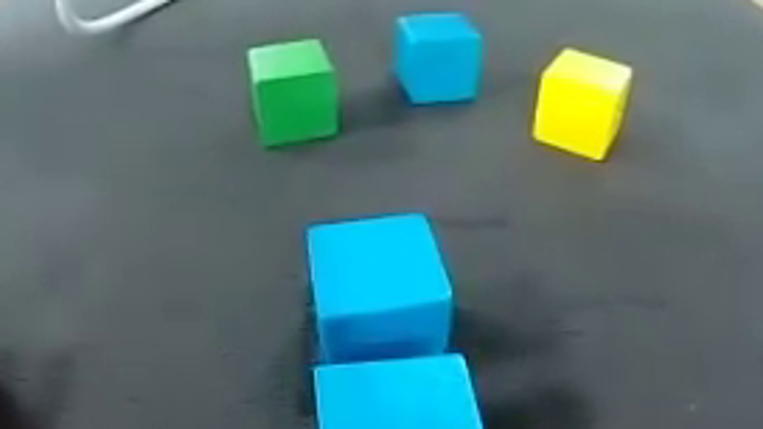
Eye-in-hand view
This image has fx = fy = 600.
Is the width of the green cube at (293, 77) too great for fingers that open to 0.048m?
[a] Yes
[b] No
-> b
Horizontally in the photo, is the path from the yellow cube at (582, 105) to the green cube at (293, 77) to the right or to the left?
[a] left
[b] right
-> a
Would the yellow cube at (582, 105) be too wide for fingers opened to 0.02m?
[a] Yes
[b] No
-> a
